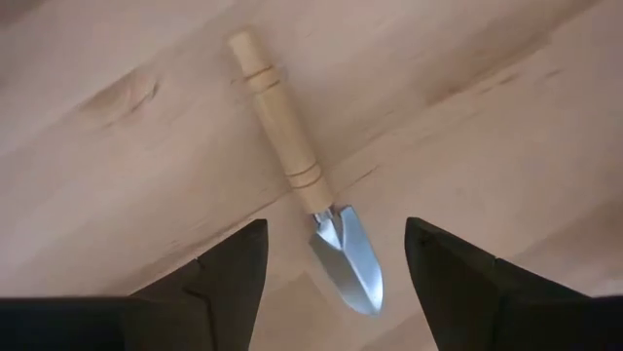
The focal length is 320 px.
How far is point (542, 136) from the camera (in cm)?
18.0
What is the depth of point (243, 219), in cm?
17.3
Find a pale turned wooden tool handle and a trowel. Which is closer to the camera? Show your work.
Pale turned wooden tool handle: pixel (275, 108), depth ≈ 14.9 cm
Trowel: pixel (341, 243), depth ≈ 17.8 cm
Comparison: 14.9 < 17.8
Answer: pale turned wooden tool handle
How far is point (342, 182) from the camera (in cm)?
17.4
